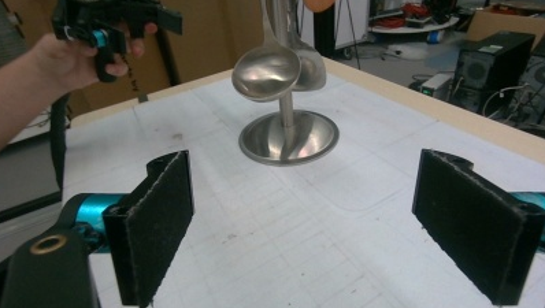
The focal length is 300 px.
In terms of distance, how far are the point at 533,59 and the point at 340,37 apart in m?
1.311

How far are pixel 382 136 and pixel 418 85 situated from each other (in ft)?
5.718

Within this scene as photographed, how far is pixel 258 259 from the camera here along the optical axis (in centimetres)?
27.9

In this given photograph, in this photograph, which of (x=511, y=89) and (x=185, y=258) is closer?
(x=185, y=258)

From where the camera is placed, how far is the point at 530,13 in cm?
206.1

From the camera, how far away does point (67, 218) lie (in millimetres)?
69

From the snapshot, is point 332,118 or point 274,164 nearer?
point 274,164

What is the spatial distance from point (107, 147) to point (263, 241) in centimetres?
33.4

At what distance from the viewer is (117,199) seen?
0.237 ft

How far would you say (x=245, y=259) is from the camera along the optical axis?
0.281m

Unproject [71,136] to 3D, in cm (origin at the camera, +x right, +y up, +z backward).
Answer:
(-35.7, 3.2, -52.6)

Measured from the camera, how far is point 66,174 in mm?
430

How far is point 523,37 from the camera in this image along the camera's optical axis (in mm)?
1461

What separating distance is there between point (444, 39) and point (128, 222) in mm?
3116

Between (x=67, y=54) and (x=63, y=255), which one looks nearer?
(x=63, y=255)

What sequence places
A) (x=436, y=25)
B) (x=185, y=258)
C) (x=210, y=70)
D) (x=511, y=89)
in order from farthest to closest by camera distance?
(x=436, y=25) > (x=210, y=70) > (x=511, y=89) > (x=185, y=258)

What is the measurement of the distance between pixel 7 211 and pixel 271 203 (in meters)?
1.491

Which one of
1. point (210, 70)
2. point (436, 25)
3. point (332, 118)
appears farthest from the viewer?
point (436, 25)

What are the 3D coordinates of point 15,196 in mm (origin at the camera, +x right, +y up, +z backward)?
(-1217, -202, -1400)

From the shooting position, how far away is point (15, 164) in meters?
1.632

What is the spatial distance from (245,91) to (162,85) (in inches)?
64.48

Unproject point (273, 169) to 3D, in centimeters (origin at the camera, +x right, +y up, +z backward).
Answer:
(0.1, -2.0, -38.7)

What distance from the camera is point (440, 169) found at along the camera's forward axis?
0.284ft
